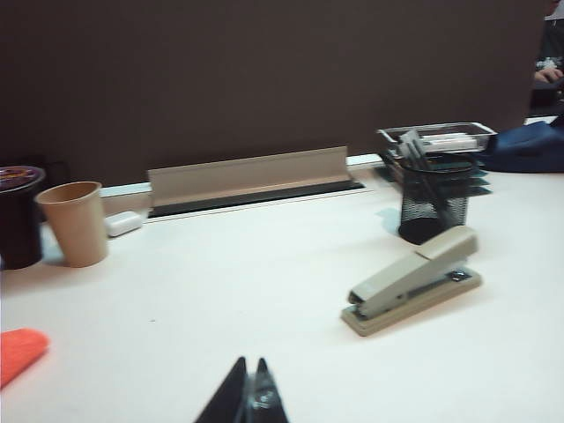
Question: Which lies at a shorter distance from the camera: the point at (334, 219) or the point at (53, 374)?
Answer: point at (53, 374)

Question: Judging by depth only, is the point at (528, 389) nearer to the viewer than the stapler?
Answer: yes

